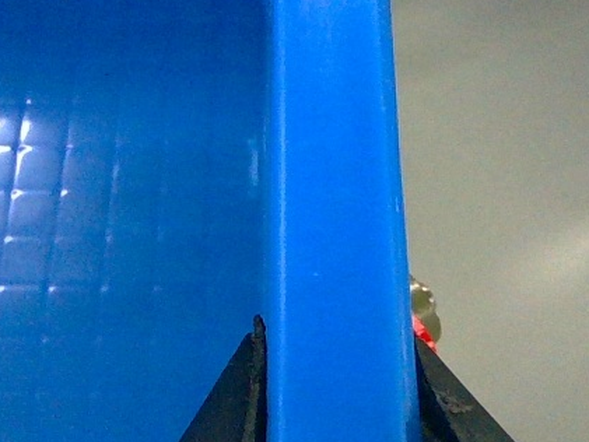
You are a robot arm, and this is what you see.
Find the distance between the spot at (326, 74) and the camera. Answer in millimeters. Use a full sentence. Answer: From the viewpoint of this photo, the spot at (326, 74) is 79 mm away.
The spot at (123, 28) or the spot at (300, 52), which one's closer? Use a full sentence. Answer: In this photo, of the spot at (300, 52) and the spot at (123, 28), the one closer to the camera is the spot at (300, 52).
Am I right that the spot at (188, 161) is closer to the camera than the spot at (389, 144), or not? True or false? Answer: false
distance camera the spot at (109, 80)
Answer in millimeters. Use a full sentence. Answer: The spot at (109, 80) appears at a camera distance of 248 mm.
